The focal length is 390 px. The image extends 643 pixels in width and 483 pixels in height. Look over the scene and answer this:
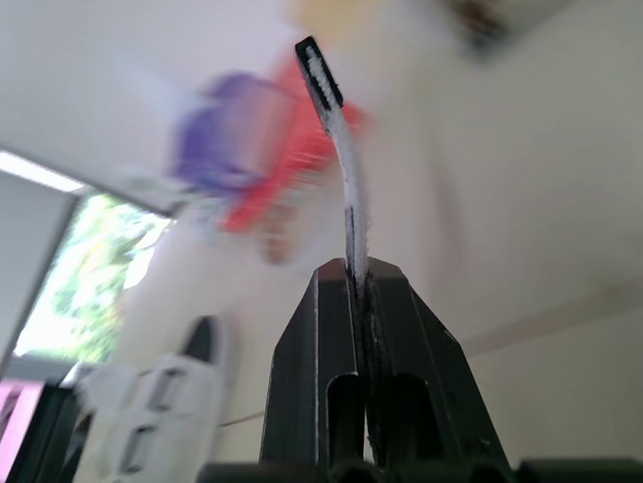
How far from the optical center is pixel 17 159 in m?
0.816

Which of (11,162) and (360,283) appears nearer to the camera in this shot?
(360,283)

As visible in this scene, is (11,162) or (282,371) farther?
(11,162)

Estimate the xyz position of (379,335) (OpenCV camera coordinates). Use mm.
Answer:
(10, 16, 67)

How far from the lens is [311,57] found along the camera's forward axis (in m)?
0.091

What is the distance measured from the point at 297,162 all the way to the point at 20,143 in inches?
30.50

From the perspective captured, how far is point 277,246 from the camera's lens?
30.4cm

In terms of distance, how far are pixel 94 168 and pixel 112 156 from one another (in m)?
0.058

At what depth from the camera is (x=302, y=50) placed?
9.2 cm

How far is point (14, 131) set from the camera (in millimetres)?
771

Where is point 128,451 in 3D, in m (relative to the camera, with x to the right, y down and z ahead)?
(-0.145, 0.155, 0.289)

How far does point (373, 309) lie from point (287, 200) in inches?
9.64

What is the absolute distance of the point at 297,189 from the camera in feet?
0.989

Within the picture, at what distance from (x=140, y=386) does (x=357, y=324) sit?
29.8cm

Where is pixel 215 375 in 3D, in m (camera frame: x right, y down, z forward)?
(-0.091, 0.112, 0.330)

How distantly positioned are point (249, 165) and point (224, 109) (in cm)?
6.5

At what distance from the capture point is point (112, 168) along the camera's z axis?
842mm

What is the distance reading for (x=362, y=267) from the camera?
3.18 inches

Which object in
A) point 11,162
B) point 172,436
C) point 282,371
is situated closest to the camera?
point 282,371

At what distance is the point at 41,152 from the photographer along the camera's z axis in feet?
2.647

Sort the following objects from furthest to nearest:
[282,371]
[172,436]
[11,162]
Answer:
[11,162], [172,436], [282,371]

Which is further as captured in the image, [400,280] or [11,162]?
[11,162]

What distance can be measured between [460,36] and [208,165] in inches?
9.22
